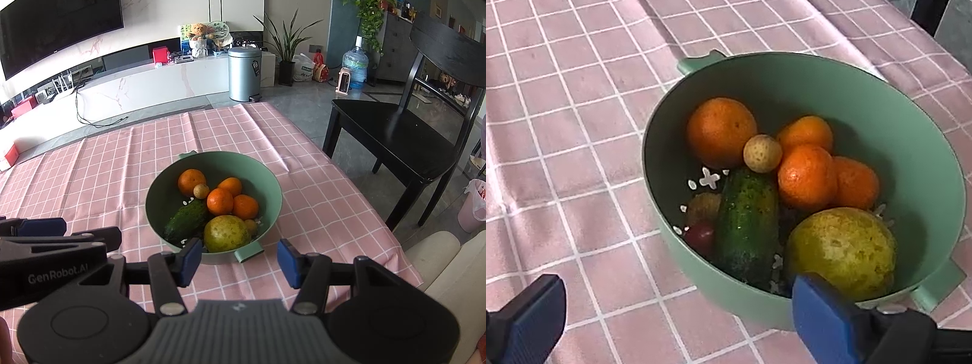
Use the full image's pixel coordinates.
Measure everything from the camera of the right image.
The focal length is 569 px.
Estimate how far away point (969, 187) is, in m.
0.424
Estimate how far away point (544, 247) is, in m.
0.370
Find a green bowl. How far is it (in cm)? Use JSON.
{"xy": [927, 175], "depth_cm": 35.7}
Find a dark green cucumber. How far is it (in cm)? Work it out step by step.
Pixel: (747, 224)
Opposite edges: (716, 221), (780, 232)
Size in pixels = √((780 − 716)² + (232 − 221)²) = 65 px
Real size ≈ 3.6 cm
Distance from the camera = focal length × real size / size in pixels = 569 × 3.6 / 65 = 31.5 cm
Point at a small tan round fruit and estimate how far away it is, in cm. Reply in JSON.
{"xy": [762, 152], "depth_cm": 34.7}
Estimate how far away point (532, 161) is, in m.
0.420
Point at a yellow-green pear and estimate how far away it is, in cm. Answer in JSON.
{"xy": [839, 252], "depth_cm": 30.9}
